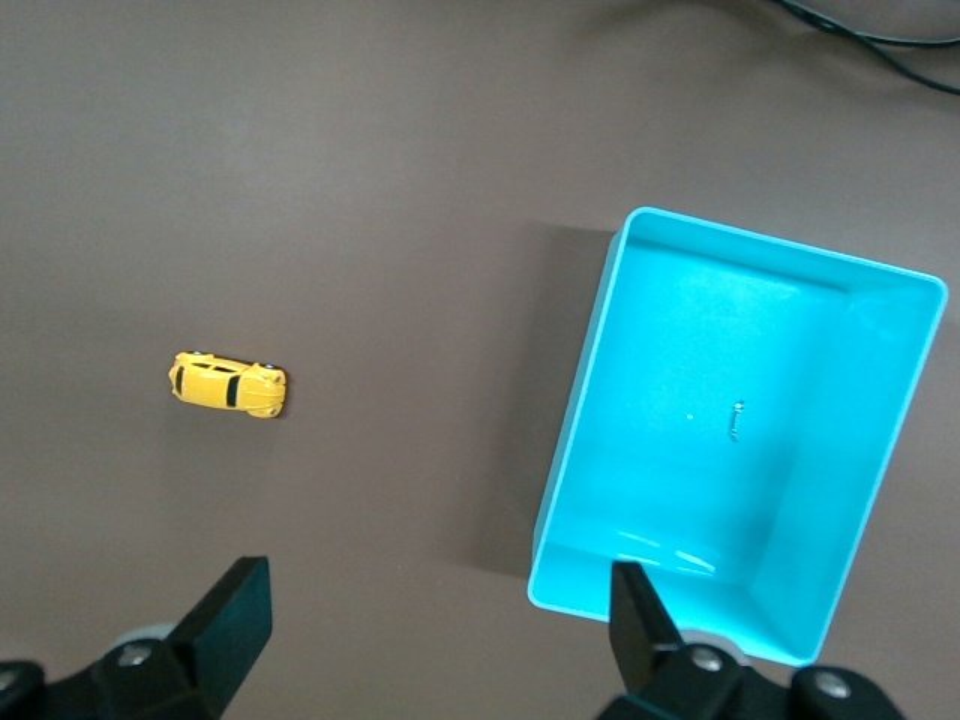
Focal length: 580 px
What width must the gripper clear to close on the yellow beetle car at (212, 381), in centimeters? ~4.5 centimeters
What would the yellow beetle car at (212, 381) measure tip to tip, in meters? ~0.105 meters
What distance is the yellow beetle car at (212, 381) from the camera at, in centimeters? ~51.2 centimeters
